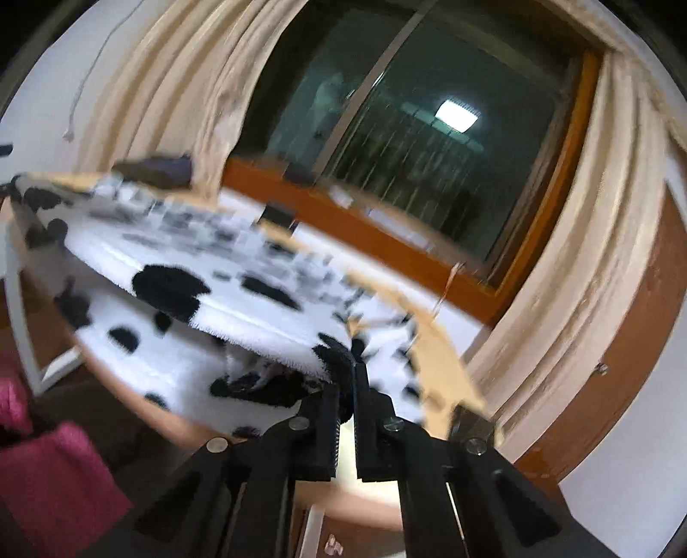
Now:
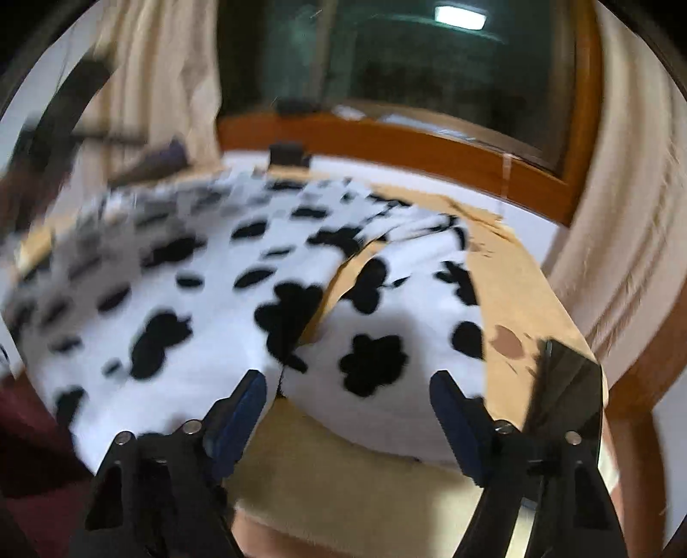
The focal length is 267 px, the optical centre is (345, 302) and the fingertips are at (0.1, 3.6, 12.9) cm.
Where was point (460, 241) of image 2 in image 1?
[411, 335]
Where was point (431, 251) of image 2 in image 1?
[392, 338]
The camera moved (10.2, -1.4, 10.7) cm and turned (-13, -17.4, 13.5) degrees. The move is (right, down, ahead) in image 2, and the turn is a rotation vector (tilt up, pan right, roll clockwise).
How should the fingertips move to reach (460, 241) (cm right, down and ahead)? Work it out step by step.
Match in image 1: (411, 335)
Lens distortion: too large to triangulate
Depth ≈ 27.1 cm
Right of the camera ≈ 12.7 cm
Down from the camera ≈ -6.7 cm
Offset = (right, down, depth) - fingertips = (12.7, -6.7, 27.1) - (0.1, 3.6, 12.9) = (12.6, -10.3, 14.2) cm
Would the fingertips close on that exact spot? no
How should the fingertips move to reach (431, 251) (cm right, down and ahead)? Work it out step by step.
Match in image 1: (392, 338)
Lens distortion: too large to triangulate
Depth ≈ 25.4 cm
Right of the camera ≈ 8.5 cm
Down from the camera ≈ -5.1 cm
Offset = (right, down, depth) - fingertips = (8.5, -5.1, 25.4) - (0.1, 3.6, 12.9) = (8.4, -8.7, 12.5) cm
Would the fingertips close on that exact spot? no
